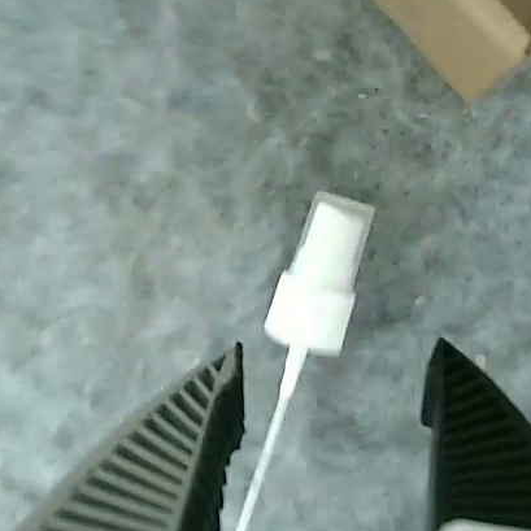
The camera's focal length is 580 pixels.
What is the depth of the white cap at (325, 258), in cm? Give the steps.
Actual span ≈ 4.4 cm
Edges: (298, 349), (344, 198)
Span in the image = √((344 − 298)² + (349 − 198)²) = 158 px
Distance from the camera = focal length × actual span ÷ span in the image = 580 × 4.4 ÷ 158 = 16.2 cm
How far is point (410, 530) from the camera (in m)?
0.184
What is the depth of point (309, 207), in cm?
17.0
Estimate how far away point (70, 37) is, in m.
0.168
